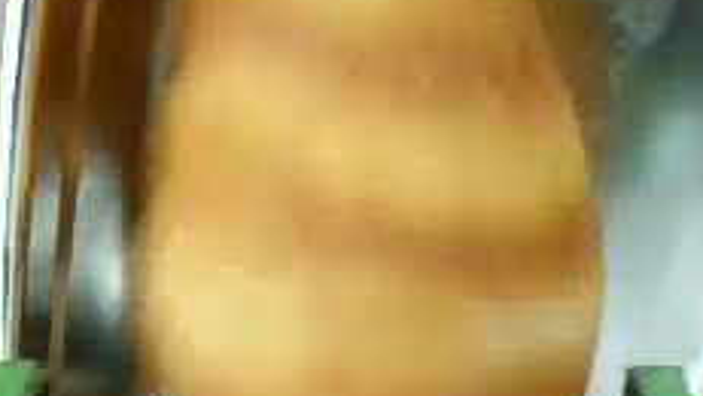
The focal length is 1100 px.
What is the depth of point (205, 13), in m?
0.149
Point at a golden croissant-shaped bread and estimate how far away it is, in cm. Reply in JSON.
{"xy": [372, 263], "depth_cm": 14.4}
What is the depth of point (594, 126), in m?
0.178
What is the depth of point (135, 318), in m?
0.198
